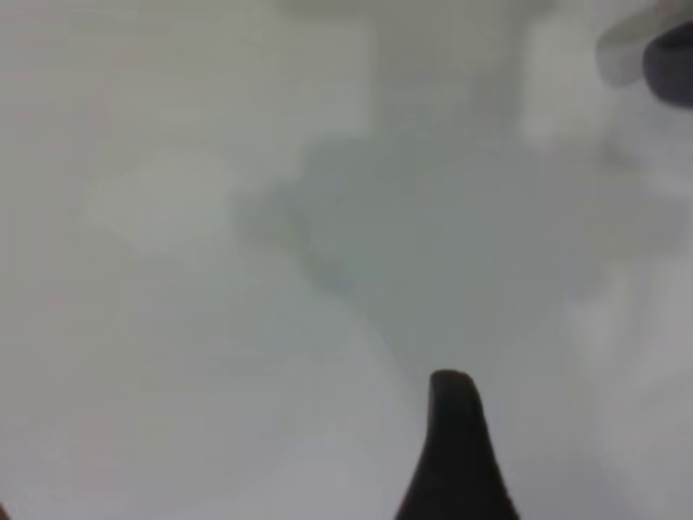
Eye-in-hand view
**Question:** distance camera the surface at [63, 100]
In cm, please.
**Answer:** 24.2 centimetres

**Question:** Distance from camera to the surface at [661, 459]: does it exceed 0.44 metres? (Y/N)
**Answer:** N

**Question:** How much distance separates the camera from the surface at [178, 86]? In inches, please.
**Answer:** 9.2 inches

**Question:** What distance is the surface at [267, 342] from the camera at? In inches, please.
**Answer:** 10.4 inches

